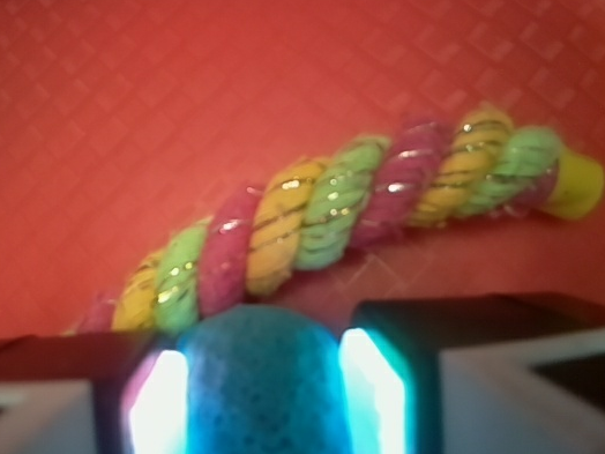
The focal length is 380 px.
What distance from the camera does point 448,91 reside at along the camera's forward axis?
81mm

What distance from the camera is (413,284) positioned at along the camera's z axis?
75 millimetres

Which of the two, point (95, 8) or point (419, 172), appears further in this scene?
point (95, 8)

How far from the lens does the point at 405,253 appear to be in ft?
0.250

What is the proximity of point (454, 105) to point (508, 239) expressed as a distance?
0.029 meters

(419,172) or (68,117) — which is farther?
(68,117)

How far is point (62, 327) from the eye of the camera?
0.075 meters

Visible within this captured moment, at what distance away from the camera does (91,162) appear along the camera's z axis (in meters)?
0.080

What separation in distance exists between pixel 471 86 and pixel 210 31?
5.9cm

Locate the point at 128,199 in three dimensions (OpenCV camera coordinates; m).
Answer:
(-0.037, -0.006, 0.079)

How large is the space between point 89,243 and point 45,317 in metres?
0.018

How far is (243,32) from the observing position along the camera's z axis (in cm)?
8.4

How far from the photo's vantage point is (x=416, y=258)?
7.6cm

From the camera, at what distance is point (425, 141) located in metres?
0.061

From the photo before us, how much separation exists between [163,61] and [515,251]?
0.278 ft

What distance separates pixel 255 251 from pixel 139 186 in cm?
3.8

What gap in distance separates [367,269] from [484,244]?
0.076 ft

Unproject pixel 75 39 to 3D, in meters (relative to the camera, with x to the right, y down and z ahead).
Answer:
(-0.055, -0.046, 0.085)

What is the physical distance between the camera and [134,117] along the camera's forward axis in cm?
8.2

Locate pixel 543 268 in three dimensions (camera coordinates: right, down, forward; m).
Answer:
(0.047, 0.008, 0.075)
